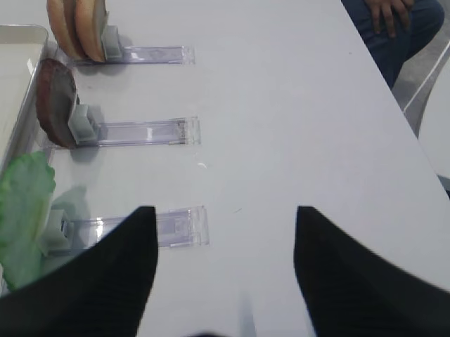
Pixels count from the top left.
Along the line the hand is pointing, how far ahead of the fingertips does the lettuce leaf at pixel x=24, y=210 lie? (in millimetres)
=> 127 mm
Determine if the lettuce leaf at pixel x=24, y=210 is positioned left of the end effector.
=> yes
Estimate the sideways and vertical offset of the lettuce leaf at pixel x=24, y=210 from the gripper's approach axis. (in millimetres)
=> left 153 mm, then down 67 mm
